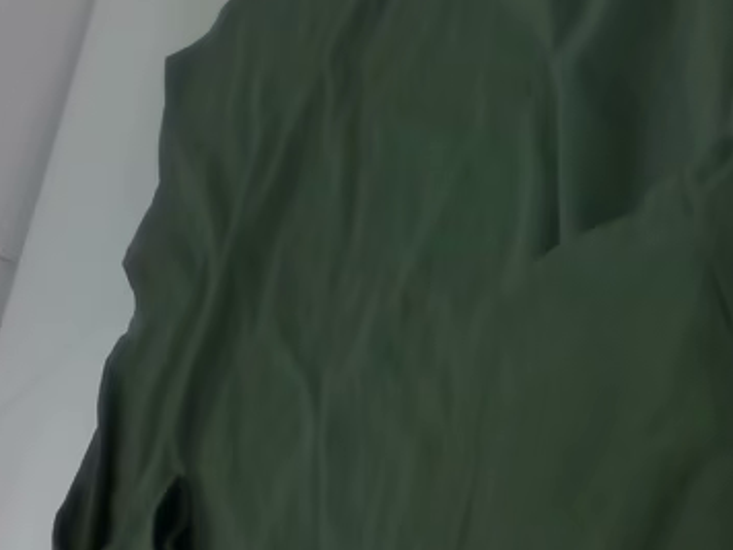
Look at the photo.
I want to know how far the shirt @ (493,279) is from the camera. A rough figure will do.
Approximately 0.41 m.
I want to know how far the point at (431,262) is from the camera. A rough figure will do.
Approximately 0.45 m.
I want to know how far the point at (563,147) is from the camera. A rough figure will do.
Approximately 0.40 m.
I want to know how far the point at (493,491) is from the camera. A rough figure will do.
Approximately 0.35 m.
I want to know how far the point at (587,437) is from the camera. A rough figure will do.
Approximately 0.32 m.
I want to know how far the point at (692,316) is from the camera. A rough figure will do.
Approximately 0.31 m.
